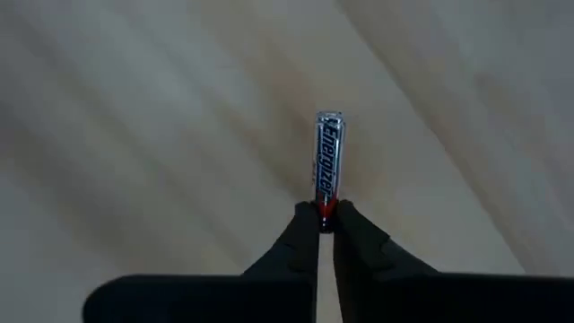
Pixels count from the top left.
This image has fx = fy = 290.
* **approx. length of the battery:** 4 centimetres
